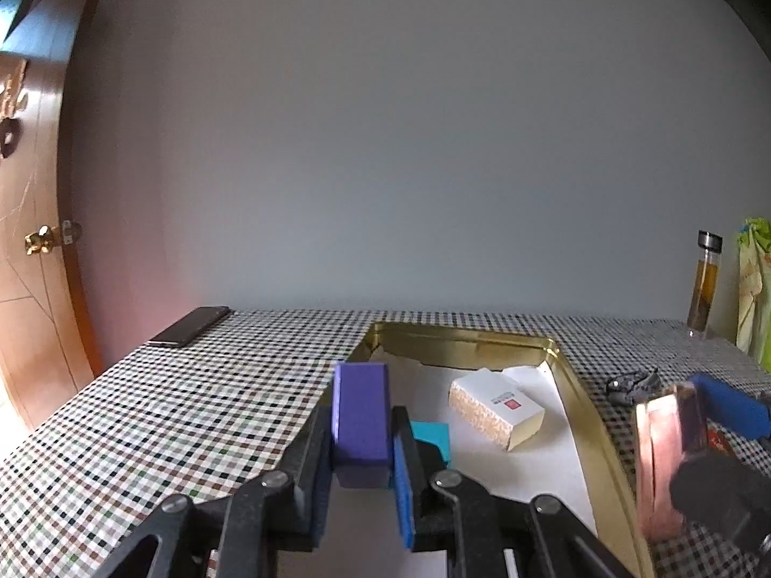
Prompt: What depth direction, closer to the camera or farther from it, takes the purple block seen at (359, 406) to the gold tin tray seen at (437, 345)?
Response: farther

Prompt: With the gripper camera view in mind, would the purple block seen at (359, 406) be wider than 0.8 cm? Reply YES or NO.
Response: YES

